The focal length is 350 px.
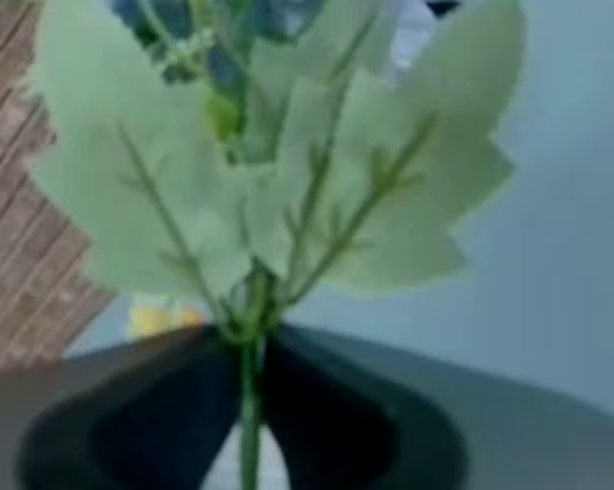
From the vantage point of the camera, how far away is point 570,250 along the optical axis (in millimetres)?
216

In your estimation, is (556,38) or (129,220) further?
(556,38)

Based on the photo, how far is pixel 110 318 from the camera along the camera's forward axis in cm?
67.2

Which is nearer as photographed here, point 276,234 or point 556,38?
point 276,234

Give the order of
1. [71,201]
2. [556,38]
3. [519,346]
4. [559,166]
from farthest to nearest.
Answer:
[556,38] > [559,166] > [519,346] > [71,201]

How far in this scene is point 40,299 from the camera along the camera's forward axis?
2.188 ft

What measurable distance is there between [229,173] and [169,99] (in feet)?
0.082

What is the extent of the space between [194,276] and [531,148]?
0.287m

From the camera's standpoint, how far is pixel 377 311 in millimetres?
298

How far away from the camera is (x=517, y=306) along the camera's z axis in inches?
8.90

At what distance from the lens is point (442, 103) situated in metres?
0.082

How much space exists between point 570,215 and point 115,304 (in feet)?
2.512

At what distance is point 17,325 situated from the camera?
68.3 cm

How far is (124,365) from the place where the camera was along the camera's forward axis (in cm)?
7.3

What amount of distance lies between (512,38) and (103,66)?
0.108m

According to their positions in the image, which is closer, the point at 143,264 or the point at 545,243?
the point at 143,264

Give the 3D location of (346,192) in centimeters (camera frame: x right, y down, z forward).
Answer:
(1.0, -1.3, 9.1)

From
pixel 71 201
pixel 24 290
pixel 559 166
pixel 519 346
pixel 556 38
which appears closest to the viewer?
pixel 71 201

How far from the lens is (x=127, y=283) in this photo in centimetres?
9.4

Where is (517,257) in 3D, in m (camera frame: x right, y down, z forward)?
(0.148, 0.014, 0.240)

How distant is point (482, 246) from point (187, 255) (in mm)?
235

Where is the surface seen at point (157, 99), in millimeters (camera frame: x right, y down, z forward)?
(-37, -35, 76)

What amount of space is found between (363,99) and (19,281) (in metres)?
0.845
